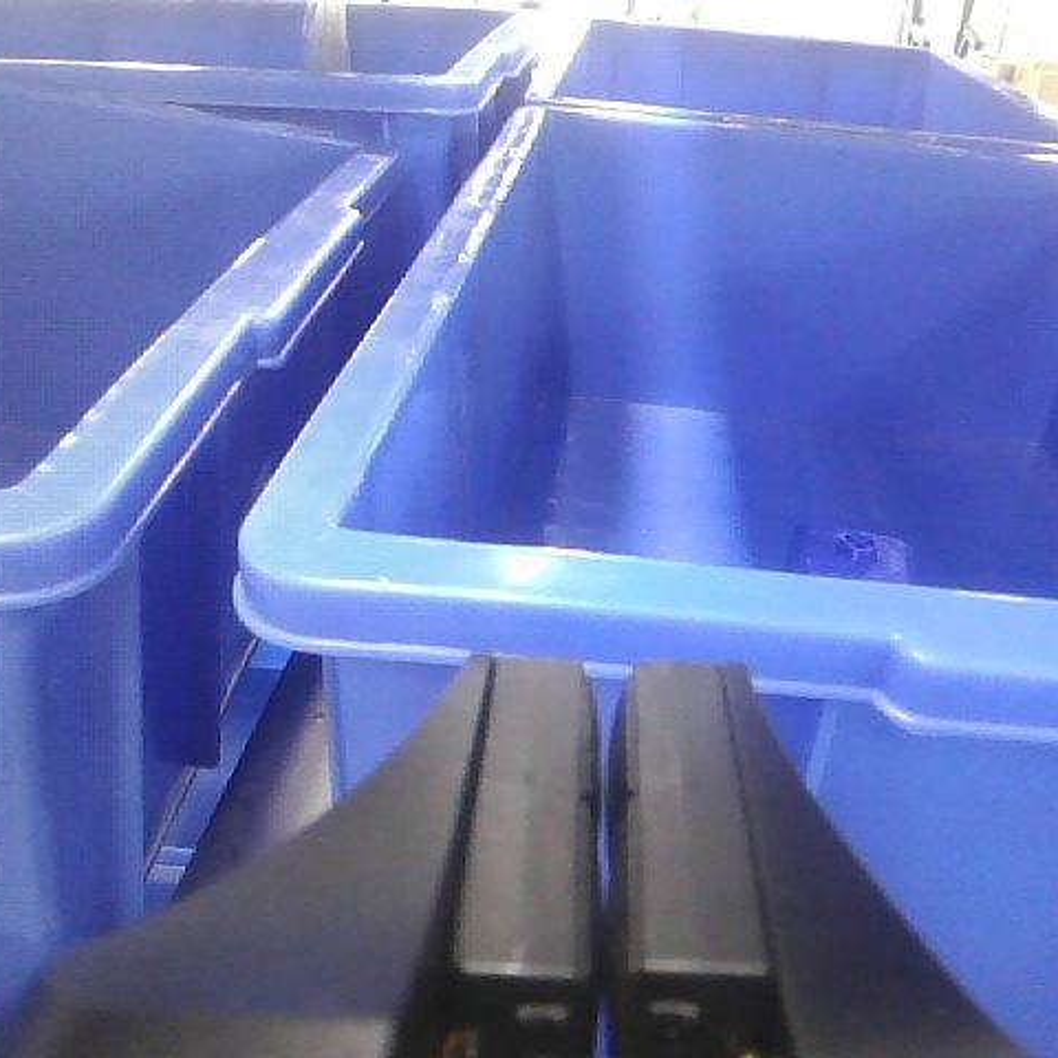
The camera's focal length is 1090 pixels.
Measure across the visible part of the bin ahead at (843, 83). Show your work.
True size ≈ 34.3 cm
Edges: (548, 58), (1027, 100)
Size in pixels = √((1027 − 548)² + (100 − 58)²) = 481 px
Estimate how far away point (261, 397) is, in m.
0.32
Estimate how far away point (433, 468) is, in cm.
29.8
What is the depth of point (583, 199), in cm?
60.5
